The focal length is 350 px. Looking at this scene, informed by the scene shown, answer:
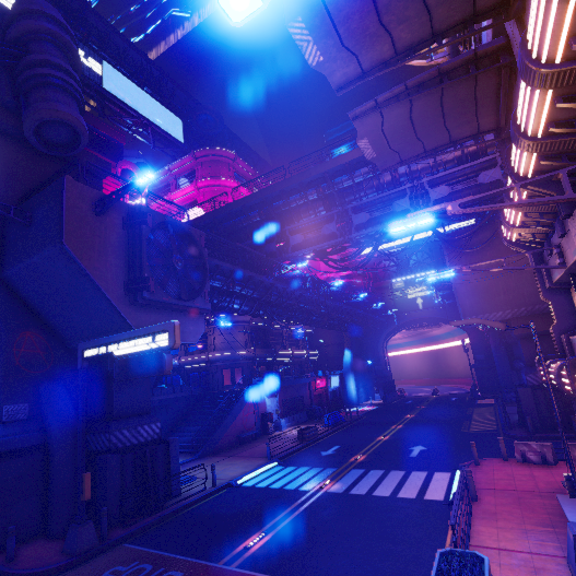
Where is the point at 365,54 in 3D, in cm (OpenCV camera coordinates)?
(188, -577, 901)

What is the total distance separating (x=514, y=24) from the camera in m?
8.49

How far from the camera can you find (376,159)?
13.4 meters

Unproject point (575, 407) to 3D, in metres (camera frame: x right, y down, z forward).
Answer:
(8.45, 3.55, 10.85)

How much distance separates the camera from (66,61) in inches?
686

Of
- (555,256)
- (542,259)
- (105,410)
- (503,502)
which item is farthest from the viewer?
(105,410)

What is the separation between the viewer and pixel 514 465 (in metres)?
16.8

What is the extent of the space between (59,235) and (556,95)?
14.1 metres

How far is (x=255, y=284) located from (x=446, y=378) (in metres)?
63.7

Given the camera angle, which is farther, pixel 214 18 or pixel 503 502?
pixel 214 18

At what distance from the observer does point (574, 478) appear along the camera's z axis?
28.0ft

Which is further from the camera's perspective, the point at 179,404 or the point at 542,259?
the point at 179,404

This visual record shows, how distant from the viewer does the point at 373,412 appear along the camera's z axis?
42.5 metres

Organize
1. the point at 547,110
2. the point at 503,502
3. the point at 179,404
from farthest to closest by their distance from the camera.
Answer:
the point at 179,404, the point at 503,502, the point at 547,110

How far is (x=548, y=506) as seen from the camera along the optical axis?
12.1m

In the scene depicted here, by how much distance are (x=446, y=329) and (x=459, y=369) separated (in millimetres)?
9644

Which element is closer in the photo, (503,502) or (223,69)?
(503,502)

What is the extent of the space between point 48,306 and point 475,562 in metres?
16.9

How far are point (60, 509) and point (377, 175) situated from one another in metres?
24.6

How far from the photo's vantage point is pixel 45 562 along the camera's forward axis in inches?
423

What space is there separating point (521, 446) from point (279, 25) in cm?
7609

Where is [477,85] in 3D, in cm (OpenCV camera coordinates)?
(534, -575, 1059)

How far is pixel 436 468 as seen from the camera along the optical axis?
18.0 meters
